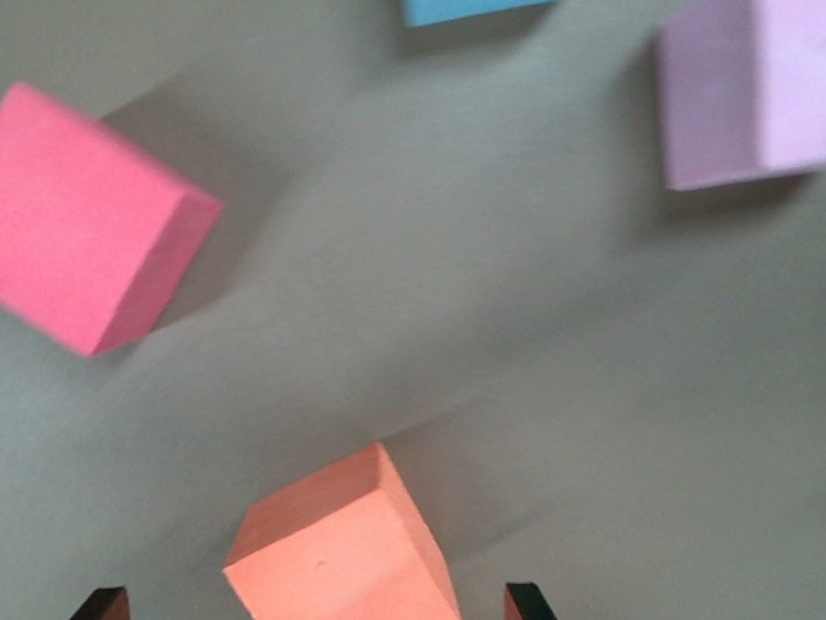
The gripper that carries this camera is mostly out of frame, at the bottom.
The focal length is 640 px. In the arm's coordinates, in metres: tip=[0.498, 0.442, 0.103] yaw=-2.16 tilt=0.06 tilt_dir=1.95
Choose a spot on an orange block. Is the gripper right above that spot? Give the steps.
Orange block: pixel (335, 566)
Spot straight below the gripper: (329, 522)
Error right in the image: about 0.001 m
Error up in the image: about -0.016 m
Image right, in the arm's axes = (cos(yaw), sin(yaw)) = (cos(-2.16), sin(-2.16)) = (-0.556, -0.831)
Image up, in the arm's axes = (-sin(yaw), cos(yaw)) = (0.831, -0.556)
Move = error right * image right + error up * image up = 0.001 * (-0.556, -0.831) + (-0.016) * (0.831, -0.556) = (-0.014, 0.008) m
Goal = tip + move = (0.498, 0.442) + (-0.014, 0.008) = (0.484, 0.450) m
Length of the move = sqrt((-0.014)^2 + 0.008^2) = 0.016 m
Lined up (within 0.02 m)? 0.016 < 0.02, so yes
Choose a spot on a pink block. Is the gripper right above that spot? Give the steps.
Pink block: pixel (69, 228)
Spot straight below the gripper: (329, 522)
Error right in the image: about -0.078 m
Error up in the image: about 0.095 m
Image right, in the arm's axes = (cos(yaw), sin(yaw)) = (cos(-2.16), sin(-2.16)) = (-0.556, -0.831)
Image up, in the arm's axes = (-sin(yaw), cos(yaw)) = (0.831, -0.556)
Move = error right * image right + error up * image up = -0.078 * (-0.556, -0.831) + 0.095 * (0.831, -0.556) = (0.122, 0.012) m
Goal = tip + move = (0.498, 0.442) + (0.122, 0.012) = (0.620, 0.454) m
Length of the move = sqrt(0.122^2 + 0.012^2) = 0.123 m
Lined up (within 0.02 m)? 0.123 >= 0.02, so no
